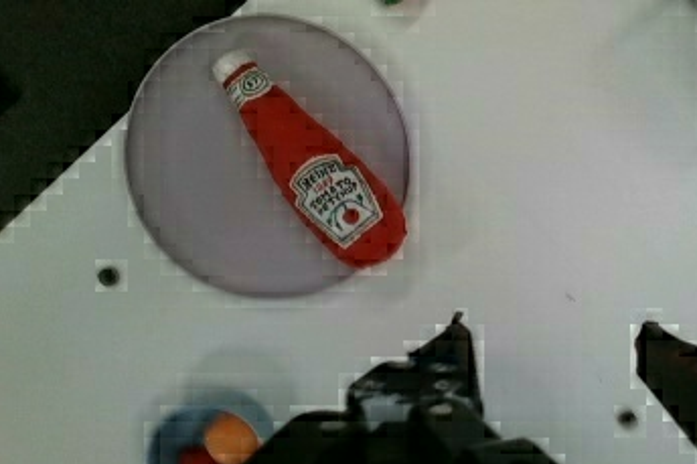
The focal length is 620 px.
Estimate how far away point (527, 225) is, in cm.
53.5
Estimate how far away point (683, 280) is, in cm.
53.8
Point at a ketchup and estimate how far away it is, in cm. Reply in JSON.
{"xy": [345, 205], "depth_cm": 46.7}
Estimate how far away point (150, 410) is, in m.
0.535
